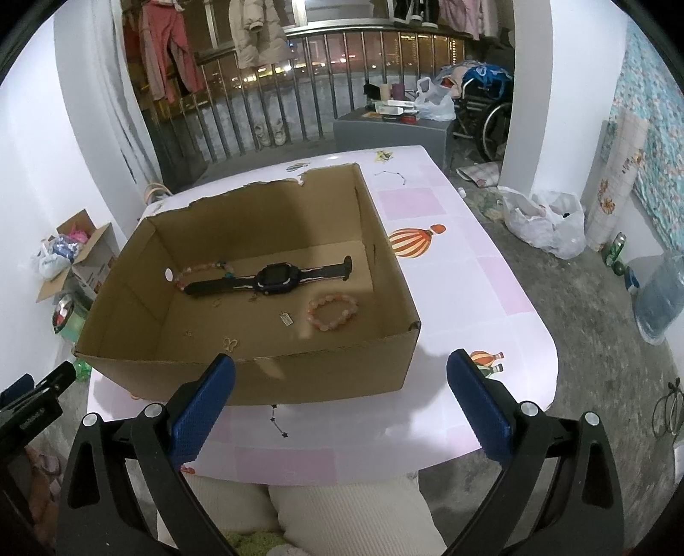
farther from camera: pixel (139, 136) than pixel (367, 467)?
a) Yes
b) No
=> a
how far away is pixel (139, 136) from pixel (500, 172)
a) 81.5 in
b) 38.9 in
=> a
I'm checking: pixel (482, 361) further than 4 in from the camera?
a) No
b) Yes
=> b
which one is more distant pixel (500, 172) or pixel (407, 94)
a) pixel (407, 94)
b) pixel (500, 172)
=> b
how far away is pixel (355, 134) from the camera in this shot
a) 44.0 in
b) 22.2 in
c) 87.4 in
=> a
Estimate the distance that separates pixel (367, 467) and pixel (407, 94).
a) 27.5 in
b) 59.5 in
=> b
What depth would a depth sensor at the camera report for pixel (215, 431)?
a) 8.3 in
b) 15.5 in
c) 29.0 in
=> a
